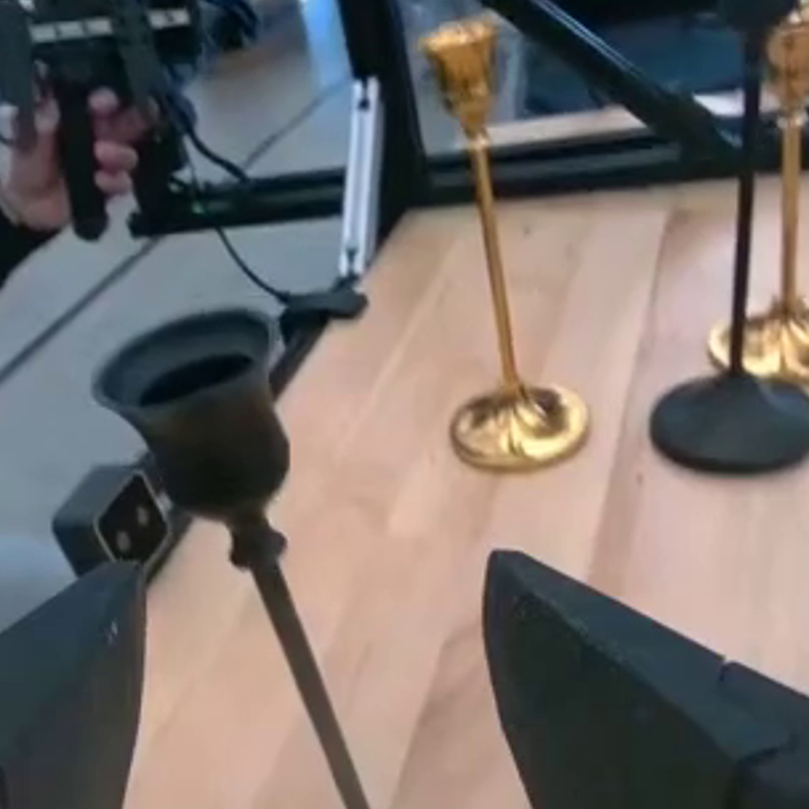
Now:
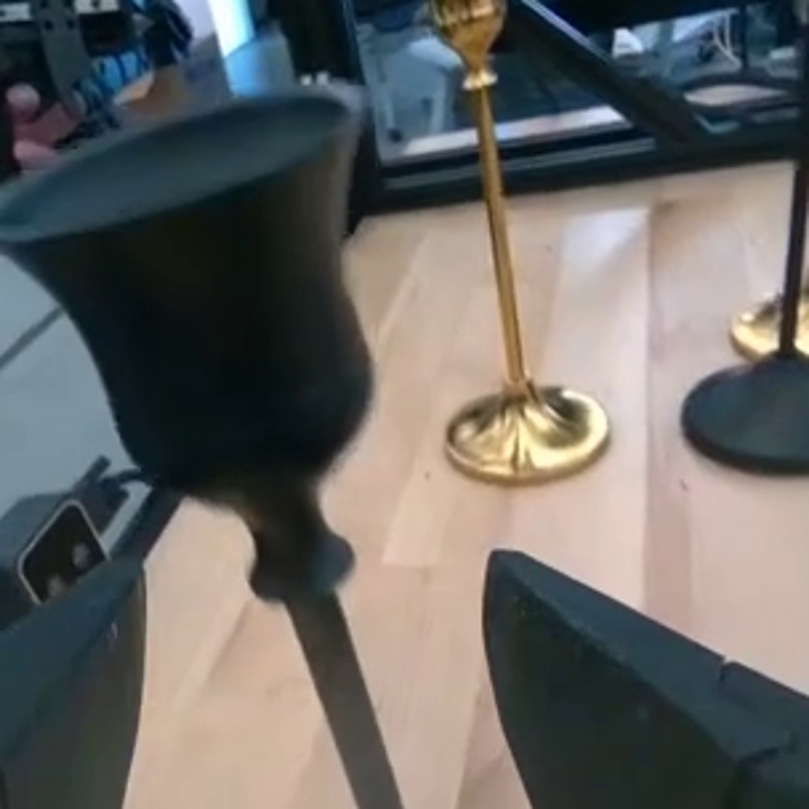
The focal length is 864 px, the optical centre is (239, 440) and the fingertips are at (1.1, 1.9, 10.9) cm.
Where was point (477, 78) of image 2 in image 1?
[476, 140]
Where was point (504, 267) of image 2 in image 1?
[498, 285]
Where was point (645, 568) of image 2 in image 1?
[596, 547]
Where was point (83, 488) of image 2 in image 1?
[146, 462]
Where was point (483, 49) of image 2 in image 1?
[480, 116]
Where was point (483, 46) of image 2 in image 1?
[481, 115]
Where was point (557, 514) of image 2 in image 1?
[533, 499]
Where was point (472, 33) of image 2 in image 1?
[470, 106]
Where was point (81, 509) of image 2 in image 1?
[144, 478]
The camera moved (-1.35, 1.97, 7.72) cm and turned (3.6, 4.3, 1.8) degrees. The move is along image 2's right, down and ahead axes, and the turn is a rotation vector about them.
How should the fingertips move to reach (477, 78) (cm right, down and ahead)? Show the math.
Match in image 1: (476, 140)
Lens distortion: small
With the camera's turn undone = (476, 140) rotated by (-3.6, -4.3, -1.8) degrees = (395, 198)
Parallax in y = 198 - 78 = 120 px
Pixels from centre = 198 - 440 = -242 px
Depth = (focal length * move down - pixels from centre * move ahead) / parallax = (864 * 1.97 - (-242) * 7.72) / 120 = (1702.08 - (-1868.24)) / 120 = 3570.32 / 120 = 29.8 cm
Right of the camera = (x - centre x) * depth / focal length = (477 - 239) * 29.8 / 864 = 8.2 cm
Down from the camera = (y - centre y) * depth / focal length = (78 - 440) * 29.8 / 864 = -12.5 cm
From the fingertips = (right, down, depth) - fingertips = (8.2, -12.5, 29.8) - (1.1, 1.9, 10.9) = (7.1, -14.4, 18.9) cm
Is that point where the fingertips would close? no
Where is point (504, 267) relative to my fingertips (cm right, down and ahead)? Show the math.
Match in image 1: (498, 285)
Lens distortion: small
With the camera's turn undone = (498, 285) rotated by (-3.6, -4.3, -1.8) degrees = (423, 336)
Parallax in x = 423 - 504 = -81 px
Pixels from centre = 423 - 239 = 184 px
Depth = (focal length * move right - pixels from centre * move ahead) / parallax = (864 * (-1.35) - 184 * 7.72) / (-81) = (-1166.4 - 1420.48) / (-81) = -2586.88 / (-81) = 31.9 cm
Right of the camera = (x - centre x) * depth / focal length = (504 - 239) * 31.9 / 864 = 9.8 cm
Down from the camera = (y - centre y) * depth / focal length = (267 - 440) * 31.9 / 864 = -6.4 cm
From the fingertips = (right, down, depth) - fingertips = (9.8, -6.4, 31.9) - (1.1, 1.9, 10.9) = (8.7, -8.3, 21.0) cm
Is that point where the fingertips would close? no
